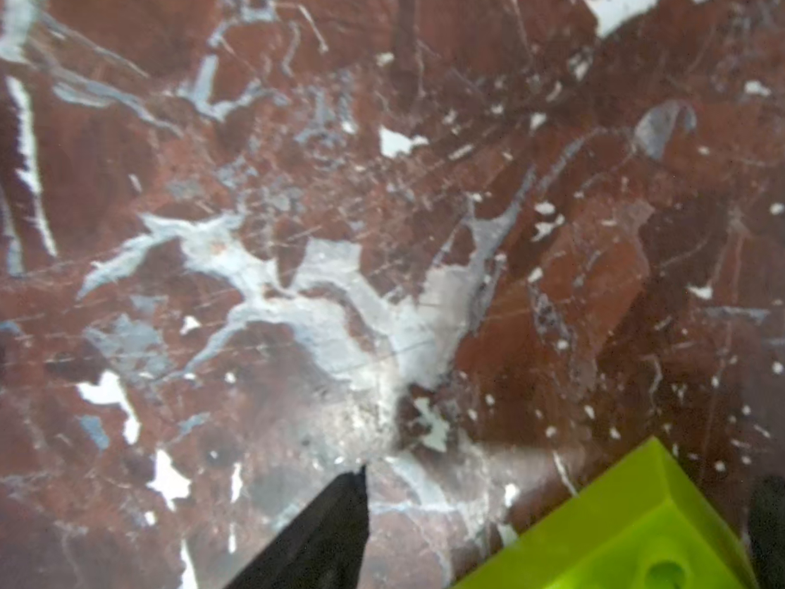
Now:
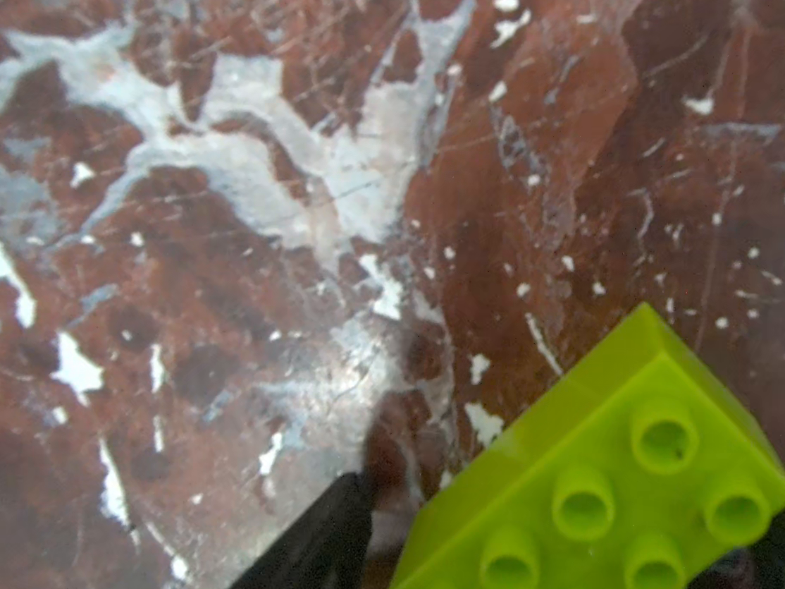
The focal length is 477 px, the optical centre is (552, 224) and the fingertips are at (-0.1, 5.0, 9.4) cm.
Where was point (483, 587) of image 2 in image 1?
out of view
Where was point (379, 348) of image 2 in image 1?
[426, 474]
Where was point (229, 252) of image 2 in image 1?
[305, 391]
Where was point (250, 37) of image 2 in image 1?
[337, 226]
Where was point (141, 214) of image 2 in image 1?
[236, 358]
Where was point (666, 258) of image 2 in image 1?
[673, 411]
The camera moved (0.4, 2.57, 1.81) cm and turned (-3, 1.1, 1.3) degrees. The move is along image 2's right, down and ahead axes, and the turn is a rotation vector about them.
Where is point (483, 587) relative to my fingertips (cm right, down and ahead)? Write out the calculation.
Match in image 1: out of view, so can't triangulate
Depth ≈ 7.5 cm
Right of the camera ≈ -1.1 cm
Down from the camera ≈ 5.3 cm
Offset = (right, down, depth) - fingertips = (-1.1, 5.3, 7.5) - (-0.1, 5.0, 9.4) = (-1.0, 0.3, -1.9) cm
Between the fingers? yes
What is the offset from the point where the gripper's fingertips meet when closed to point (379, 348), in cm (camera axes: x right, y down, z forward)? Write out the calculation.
Match in image 1: (426, 474)
Lens distortion: small, but non-square pixels can throw off triangulation
Depth ≈ 9.2 cm
Right of the camera ≈ -3.3 cm
Down from the camera ≈ 2.2 cm
Offset = (right, down, depth) - fingertips = (-3.3, 2.2, 9.2) - (-0.1, 5.0, 9.4) = (-3.2, -2.8, -0.2) cm
Between the fingers? no
